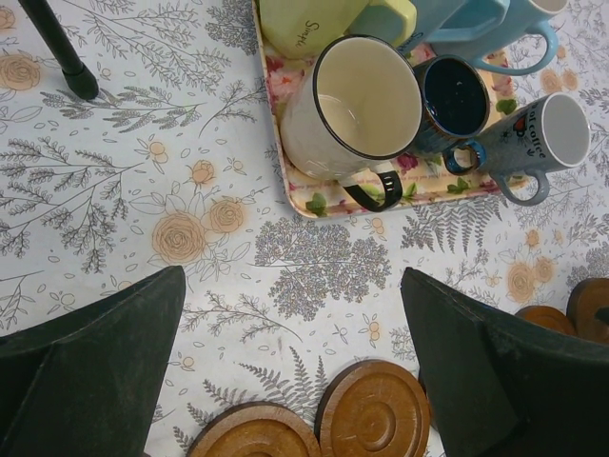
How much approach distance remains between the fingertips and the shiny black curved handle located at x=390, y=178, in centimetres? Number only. 11.8
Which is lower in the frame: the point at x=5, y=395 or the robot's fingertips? The point at x=5, y=395
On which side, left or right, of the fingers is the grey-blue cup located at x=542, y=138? right
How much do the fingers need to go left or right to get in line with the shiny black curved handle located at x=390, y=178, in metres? right: 0.067
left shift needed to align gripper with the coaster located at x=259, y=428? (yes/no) Yes
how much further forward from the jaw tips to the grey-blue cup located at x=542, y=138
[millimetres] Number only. 183
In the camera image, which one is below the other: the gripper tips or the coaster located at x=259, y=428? The coaster located at x=259, y=428
